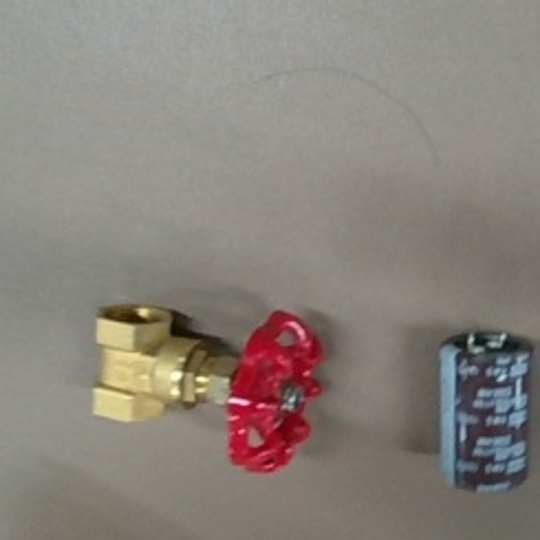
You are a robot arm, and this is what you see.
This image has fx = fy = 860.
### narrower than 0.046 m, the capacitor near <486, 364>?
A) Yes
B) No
A) Yes

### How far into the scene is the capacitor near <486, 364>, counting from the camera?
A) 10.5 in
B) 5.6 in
A) 10.5 in

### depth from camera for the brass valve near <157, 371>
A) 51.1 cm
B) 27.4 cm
B) 27.4 cm

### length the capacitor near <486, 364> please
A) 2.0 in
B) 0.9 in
A) 2.0 in

